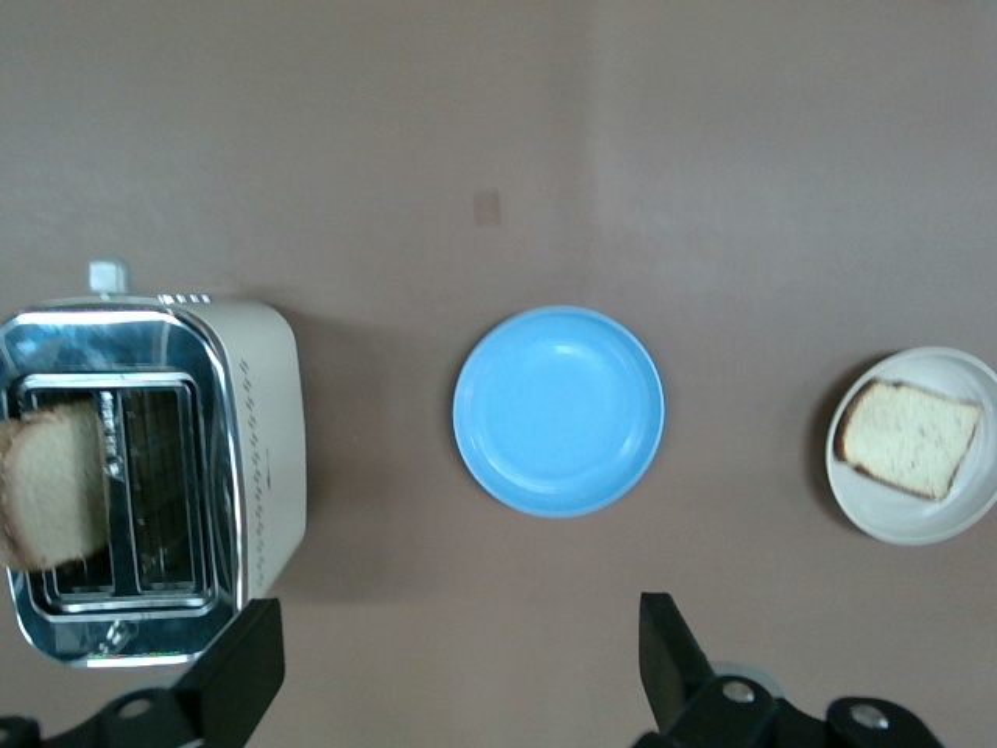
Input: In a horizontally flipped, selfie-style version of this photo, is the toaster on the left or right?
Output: right
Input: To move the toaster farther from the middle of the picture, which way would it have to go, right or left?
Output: left
